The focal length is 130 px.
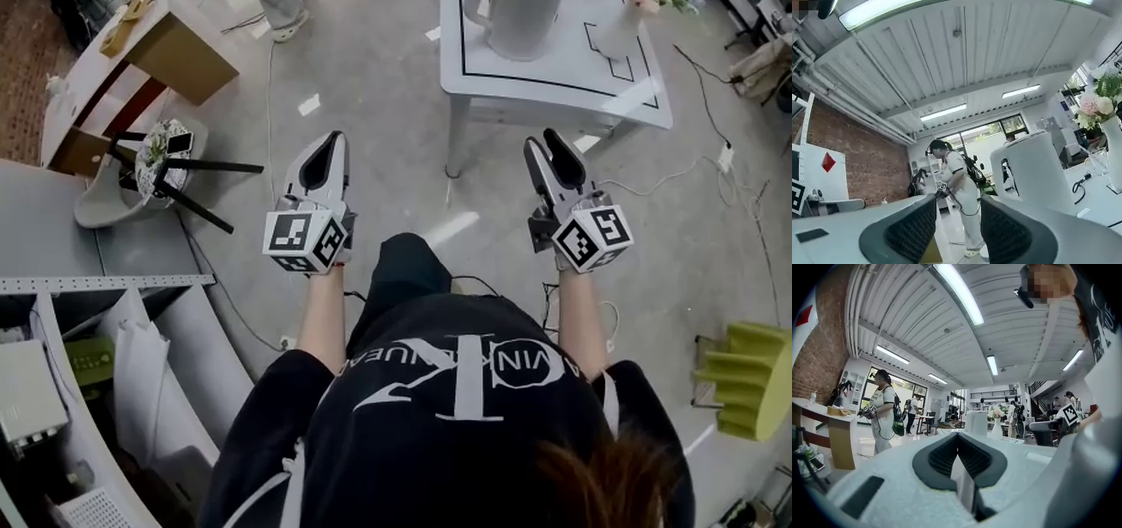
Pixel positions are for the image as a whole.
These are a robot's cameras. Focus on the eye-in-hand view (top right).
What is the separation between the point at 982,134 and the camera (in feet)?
15.38

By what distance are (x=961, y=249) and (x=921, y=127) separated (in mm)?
3714

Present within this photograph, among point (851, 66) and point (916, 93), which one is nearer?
point (851, 66)

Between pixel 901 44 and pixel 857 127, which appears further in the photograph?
pixel 857 127

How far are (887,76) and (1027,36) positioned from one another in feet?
9.08

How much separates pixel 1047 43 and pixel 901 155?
5.09 meters

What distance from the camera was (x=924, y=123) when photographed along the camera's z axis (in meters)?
4.25

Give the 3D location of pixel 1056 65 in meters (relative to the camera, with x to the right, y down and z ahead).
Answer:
(2.932, -1.952, 3.028)

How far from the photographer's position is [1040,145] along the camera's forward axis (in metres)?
0.30

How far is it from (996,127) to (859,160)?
4318mm

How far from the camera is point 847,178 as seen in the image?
1737 millimetres

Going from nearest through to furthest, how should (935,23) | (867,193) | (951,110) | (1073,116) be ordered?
1. (935,23)
2. (867,193)
3. (951,110)
4. (1073,116)

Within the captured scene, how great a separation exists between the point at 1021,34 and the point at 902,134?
381.0 centimetres

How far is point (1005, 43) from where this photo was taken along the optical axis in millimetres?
2095

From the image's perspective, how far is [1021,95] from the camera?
13.879ft

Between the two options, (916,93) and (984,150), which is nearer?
(916,93)

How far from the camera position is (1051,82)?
3669 millimetres

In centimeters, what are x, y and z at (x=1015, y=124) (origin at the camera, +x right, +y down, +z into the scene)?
(213.5, -28.4, 453.1)

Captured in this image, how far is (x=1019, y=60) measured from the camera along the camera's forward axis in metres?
2.60

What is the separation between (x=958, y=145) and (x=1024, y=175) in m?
4.24

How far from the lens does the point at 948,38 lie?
1.78 meters

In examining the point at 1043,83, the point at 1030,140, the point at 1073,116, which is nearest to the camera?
the point at 1030,140

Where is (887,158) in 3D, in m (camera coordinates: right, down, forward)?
(-1.878, 0.718, 3.189)
